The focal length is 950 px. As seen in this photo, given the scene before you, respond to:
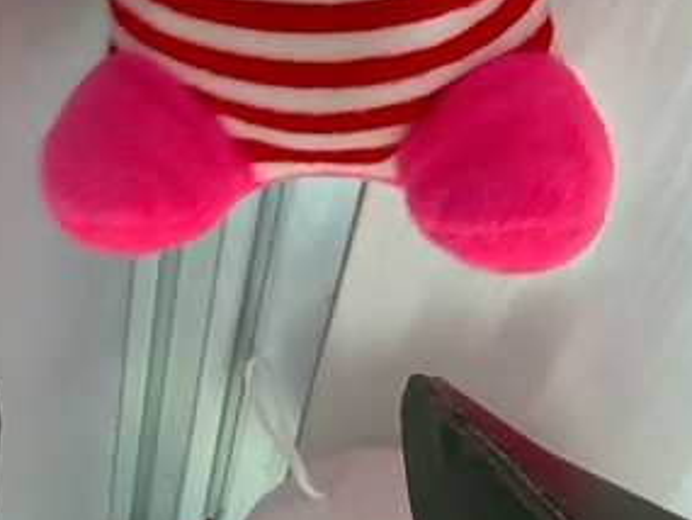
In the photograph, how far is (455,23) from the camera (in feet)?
0.55

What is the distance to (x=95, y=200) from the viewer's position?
17.8 centimetres

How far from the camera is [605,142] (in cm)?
18.4

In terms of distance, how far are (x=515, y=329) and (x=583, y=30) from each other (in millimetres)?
83

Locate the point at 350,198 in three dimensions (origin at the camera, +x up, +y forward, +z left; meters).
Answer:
(0.017, 0.262, -0.001)

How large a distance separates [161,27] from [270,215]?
11.4 cm

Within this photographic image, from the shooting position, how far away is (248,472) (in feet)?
1.11

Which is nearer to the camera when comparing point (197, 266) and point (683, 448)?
point (683, 448)

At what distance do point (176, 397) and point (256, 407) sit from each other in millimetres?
47

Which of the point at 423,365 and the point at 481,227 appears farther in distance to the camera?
the point at 423,365

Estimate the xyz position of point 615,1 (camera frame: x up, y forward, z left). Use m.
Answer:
(0.055, 0.216, -0.057)

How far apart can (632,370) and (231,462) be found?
14.6 centimetres

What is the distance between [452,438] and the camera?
121 mm

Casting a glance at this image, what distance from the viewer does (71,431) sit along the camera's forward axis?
334 millimetres

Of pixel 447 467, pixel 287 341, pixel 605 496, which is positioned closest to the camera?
pixel 605 496

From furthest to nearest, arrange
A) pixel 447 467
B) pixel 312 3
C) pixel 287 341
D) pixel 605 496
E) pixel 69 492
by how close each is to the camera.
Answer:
pixel 69 492
pixel 287 341
pixel 312 3
pixel 447 467
pixel 605 496

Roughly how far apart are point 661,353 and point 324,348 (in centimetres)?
9.1

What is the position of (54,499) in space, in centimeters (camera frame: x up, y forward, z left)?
(-9.0, 34.2, 10.9)

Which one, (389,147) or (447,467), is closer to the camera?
(447,467)

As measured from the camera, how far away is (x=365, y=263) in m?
0.27

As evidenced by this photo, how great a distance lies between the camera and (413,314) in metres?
0.27

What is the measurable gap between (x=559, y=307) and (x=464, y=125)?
0.10 meters

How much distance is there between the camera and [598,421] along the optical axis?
0.902 ft
